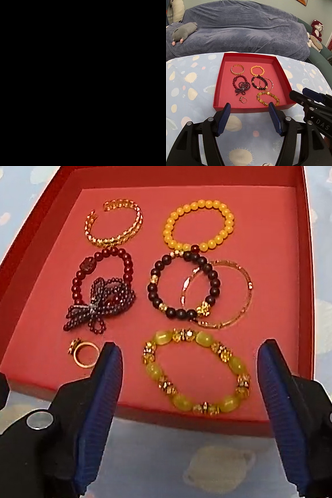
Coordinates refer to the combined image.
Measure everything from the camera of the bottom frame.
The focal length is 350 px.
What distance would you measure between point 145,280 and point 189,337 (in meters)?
0.069

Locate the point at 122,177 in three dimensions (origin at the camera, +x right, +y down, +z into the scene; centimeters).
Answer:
(-4.7, -15.7, 34.2)

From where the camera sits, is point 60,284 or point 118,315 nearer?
point 118,315

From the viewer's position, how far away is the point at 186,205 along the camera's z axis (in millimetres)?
315

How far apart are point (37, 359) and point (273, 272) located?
201 millimetres

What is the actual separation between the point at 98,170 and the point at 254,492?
326mm

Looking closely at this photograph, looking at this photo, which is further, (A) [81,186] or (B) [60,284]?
(A) [81,186]

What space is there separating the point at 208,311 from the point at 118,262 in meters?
0.099

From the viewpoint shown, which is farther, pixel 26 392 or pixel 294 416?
pixel 26 392

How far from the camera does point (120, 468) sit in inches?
8.81

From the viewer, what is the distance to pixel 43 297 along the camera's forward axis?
304 mm

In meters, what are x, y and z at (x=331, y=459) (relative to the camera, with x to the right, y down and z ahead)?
(0.036, 0.031, 0.072)

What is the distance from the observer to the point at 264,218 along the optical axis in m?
0.294

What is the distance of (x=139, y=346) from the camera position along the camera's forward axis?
0.865 ft

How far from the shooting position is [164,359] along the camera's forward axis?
0.254 meters

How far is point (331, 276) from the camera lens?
0.254m

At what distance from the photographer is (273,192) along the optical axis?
307 mm
